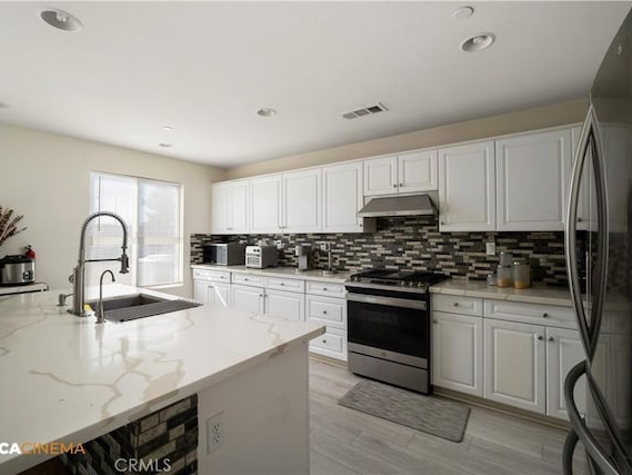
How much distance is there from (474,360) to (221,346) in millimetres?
2186

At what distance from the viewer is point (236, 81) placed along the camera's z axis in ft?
7.41

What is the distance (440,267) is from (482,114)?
5.00 ft

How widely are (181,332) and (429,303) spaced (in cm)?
207

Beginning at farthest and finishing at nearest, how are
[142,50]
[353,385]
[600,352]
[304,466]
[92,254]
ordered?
[92,254], [353,385], [142,50], [304,466], [600,352]

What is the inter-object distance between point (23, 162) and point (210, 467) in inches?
146

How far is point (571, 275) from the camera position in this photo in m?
1.04

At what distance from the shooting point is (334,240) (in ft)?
13.1

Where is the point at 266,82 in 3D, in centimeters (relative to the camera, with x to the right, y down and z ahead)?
(-37, -115, 228)

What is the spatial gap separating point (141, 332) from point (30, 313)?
0.85 m

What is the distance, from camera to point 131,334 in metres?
1.31

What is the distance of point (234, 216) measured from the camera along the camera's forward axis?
15.2 ft

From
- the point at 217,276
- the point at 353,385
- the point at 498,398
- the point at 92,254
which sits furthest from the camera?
the point at 217,276

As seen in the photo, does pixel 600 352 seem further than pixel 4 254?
No

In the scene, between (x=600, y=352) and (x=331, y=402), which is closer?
(x=600, y=352)

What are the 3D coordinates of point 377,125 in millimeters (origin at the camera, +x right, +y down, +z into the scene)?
(630, -1163, 3218)

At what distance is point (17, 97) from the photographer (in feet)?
7.99

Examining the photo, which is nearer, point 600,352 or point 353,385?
point 600,352

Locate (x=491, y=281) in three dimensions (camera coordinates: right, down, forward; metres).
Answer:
(1.56, 0.40, 2.80)

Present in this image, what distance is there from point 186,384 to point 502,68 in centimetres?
261

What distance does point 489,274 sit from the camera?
9.68 ft

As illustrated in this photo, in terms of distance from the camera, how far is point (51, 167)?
330cm

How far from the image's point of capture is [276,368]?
4.26 ft
